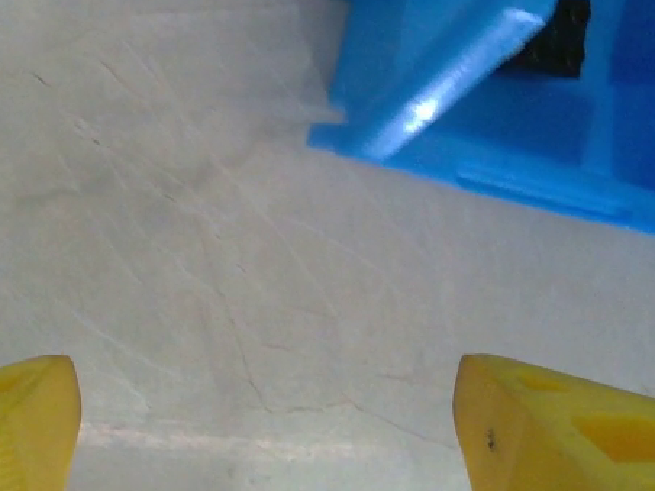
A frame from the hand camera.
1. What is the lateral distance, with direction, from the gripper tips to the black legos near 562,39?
right: 0.119 metres
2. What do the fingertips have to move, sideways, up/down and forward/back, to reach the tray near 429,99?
right: 0.040 metres, up: 0.027 metres, forward: 0.064 metres
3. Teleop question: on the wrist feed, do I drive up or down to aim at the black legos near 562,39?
up
